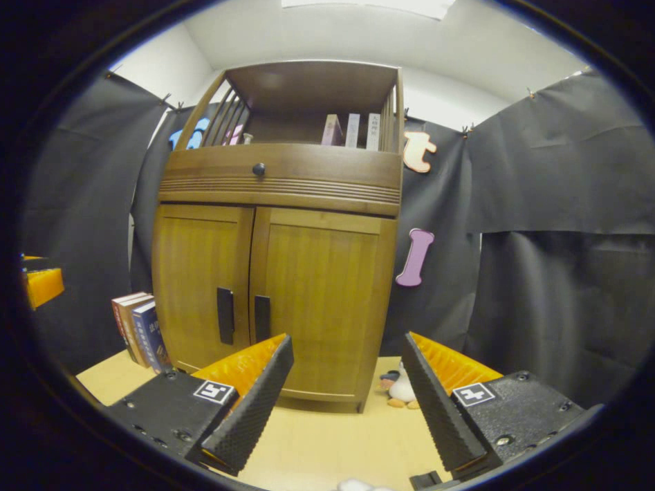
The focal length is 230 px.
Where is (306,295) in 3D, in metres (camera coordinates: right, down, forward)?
(-0.042, 0.109, 0.413)

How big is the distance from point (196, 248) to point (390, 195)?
425mm

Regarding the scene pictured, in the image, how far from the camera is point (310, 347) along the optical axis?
1.375 feet

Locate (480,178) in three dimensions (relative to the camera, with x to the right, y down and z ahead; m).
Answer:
(0.778, -0.409, 0.893)

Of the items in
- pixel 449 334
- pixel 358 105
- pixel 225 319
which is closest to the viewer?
pixel 225 319

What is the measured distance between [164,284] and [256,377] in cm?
50.1

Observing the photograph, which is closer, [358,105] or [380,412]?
[380,412]

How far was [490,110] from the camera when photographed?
100.5cm

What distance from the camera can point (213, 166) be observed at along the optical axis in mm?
416

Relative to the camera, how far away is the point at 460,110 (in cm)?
100.5

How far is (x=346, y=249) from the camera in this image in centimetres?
40.6

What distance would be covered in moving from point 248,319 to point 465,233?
1.07 metres

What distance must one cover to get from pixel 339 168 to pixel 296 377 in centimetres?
53.4

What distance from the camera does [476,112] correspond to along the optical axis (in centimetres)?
100.2

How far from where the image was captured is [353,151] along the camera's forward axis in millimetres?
410

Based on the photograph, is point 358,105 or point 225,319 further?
point 358,105

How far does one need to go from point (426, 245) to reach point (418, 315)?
398mm

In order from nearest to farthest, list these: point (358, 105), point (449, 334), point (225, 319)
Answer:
point (225, 319)
point (358, 105)
point (449, 334)

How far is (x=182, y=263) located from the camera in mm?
425

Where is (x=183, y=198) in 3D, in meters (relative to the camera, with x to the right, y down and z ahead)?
(-0.330, -0.123, 0.416)

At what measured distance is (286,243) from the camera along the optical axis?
413 mm

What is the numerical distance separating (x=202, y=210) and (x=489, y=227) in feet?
3.54
